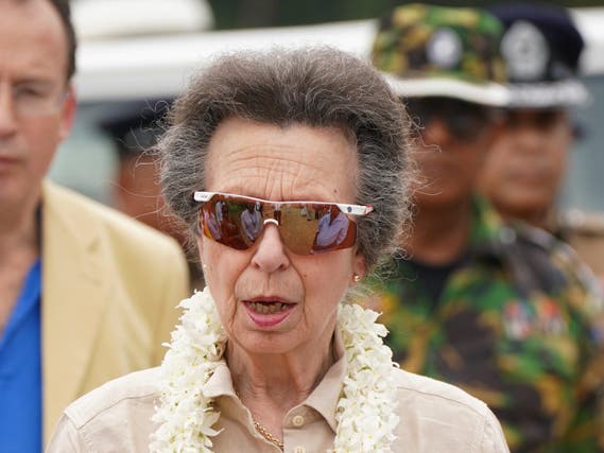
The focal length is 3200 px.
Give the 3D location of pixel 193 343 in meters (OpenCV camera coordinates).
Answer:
(-0.25, 0.27, 7.30)

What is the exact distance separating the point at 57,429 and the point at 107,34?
40.4 ft

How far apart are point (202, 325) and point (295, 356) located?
0.78 ft

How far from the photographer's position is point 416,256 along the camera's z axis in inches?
467

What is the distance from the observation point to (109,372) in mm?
9787

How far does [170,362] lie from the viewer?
7.29 m

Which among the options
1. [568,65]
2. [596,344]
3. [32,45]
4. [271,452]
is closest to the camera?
[271,452]

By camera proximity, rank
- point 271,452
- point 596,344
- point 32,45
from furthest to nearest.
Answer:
point 596,344 → point 32,45 → point 271,452

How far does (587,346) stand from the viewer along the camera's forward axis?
11637 millimetres

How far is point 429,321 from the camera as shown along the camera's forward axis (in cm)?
1138

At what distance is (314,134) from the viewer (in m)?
7.08

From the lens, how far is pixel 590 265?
565 inches

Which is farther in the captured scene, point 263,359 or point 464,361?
point 464,361

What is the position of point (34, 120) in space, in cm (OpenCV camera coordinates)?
(-82, -32, 978)

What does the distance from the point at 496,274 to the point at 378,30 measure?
5.03ft

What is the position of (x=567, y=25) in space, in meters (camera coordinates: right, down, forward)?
(1.17, -0.88, 14.14)

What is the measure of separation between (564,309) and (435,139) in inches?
30.7

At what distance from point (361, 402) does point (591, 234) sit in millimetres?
7359

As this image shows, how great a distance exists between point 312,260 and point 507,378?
4.10m

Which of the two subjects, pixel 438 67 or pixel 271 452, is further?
pixel 438 67

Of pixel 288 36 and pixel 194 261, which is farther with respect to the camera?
pixel 288 36

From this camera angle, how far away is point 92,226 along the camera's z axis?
10583 mm

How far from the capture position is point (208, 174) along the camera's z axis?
7261 mm
